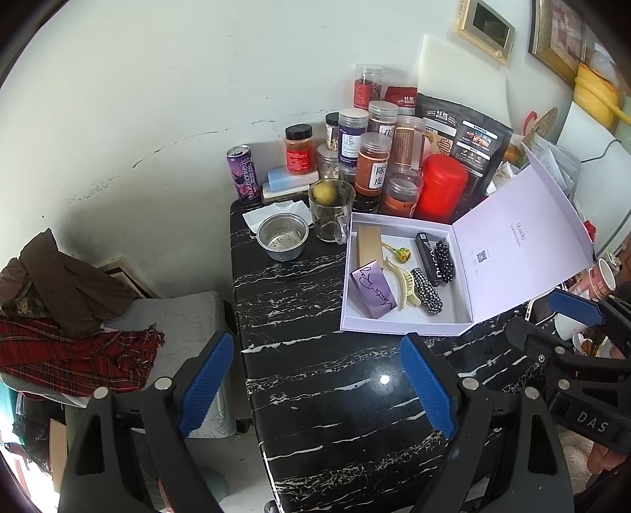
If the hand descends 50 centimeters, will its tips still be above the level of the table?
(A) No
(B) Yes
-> A
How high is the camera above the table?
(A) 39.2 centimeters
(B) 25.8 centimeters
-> A
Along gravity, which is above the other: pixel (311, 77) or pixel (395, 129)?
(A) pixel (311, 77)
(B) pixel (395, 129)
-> A
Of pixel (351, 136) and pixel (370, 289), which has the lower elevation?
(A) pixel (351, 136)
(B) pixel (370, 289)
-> B
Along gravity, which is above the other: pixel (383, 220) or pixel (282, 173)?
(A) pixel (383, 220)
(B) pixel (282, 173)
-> B
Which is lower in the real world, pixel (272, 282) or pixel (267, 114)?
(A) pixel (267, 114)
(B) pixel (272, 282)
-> B
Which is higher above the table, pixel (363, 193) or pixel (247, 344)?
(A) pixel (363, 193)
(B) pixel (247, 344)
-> A
